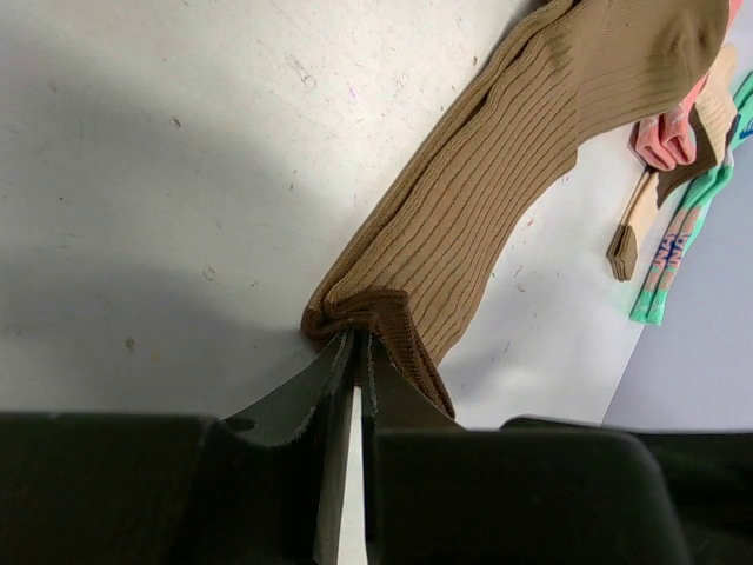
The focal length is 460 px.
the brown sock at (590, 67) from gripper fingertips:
6.7 in
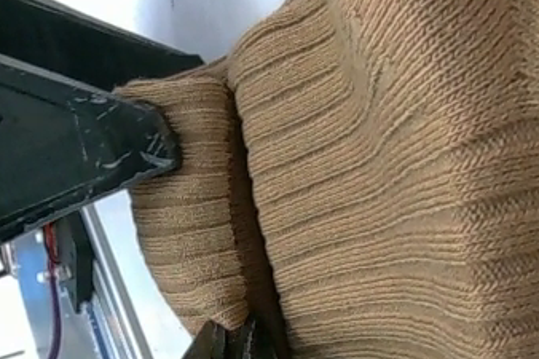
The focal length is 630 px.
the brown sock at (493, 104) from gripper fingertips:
3.6 in
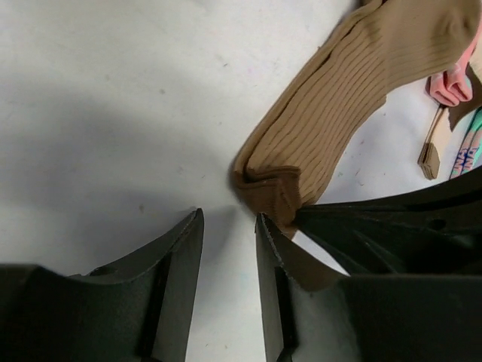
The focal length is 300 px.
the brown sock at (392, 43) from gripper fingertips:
7.4 in
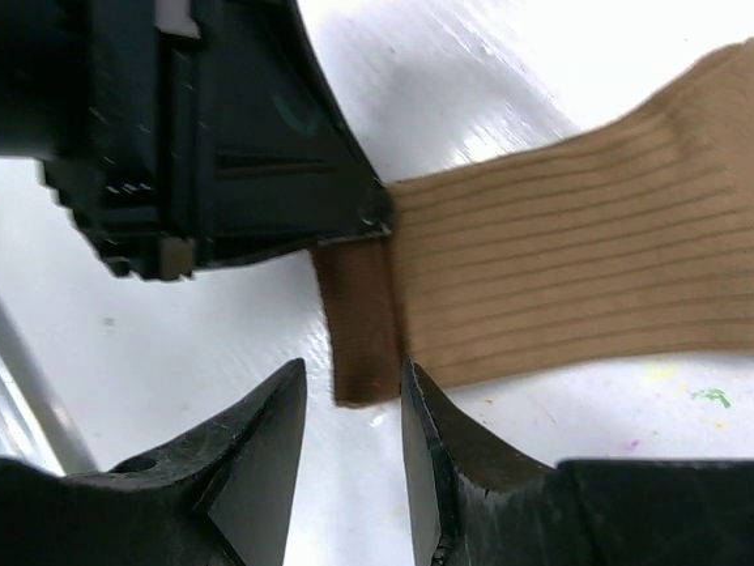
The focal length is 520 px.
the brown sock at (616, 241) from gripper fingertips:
3.9 in
